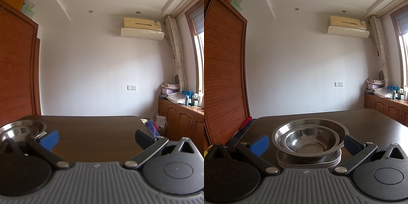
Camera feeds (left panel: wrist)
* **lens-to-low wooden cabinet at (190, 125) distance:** 104.5 centimetres
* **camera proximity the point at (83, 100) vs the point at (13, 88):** the point at (13, 88)
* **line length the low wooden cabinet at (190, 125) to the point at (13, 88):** 196.2 centimetres
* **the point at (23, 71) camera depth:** 103.8 centimetres
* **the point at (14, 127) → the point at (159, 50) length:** 240.9 centimetres
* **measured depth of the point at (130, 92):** 208.9 centimetres
